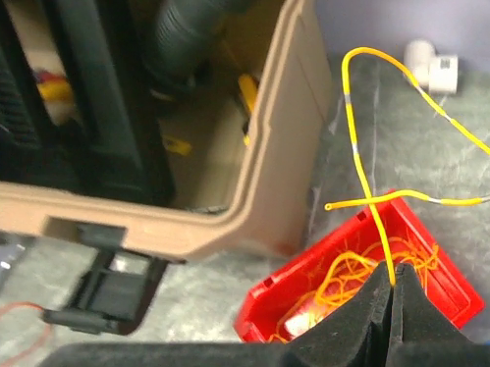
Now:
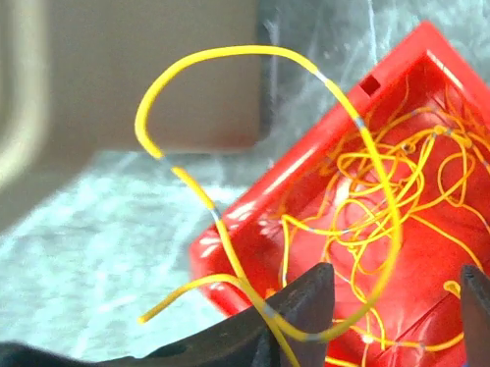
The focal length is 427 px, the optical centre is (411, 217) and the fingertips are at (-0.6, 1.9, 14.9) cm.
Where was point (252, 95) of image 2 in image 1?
[300, 226]
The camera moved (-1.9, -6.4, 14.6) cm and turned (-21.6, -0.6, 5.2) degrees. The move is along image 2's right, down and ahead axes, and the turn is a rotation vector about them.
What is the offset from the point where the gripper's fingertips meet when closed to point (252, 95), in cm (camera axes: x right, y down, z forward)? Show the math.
In image 1: (300, 226)
Lens distortion: small
Corrected for the turn = (300, 226) rotated by (21.6, 0.6, -5.2) degrees = (292, 70)
Parallax in x = 292 - 252 = 40 px
Pixels from centre = 292 - 411 = -119 px
Depth = (focal length * move right - pixels from centre * move ahead) / parallax = (427 * (-1.9) - (-119) * 14.6) / 40 = (-811.3 - (-1737.4)) / 40 = 926.1 / 40 = 23.2 cm
Right of the camera = (x - centre x) * depth / focal length = (252 - 411) * 23.2 / 427 = -8.6 cm
Down from the camera = (y - centre y) * depth / focal length = (95 - 217) * 23.2 / 427 = -6.6 cm
Offset = (right, down, depth) - fingertips = (-8.6, -6.6, 23.2) - (-0.6, 1.9, 14.9) = (-8.0, -8.5, 8.3) cm
Between the fingers? no
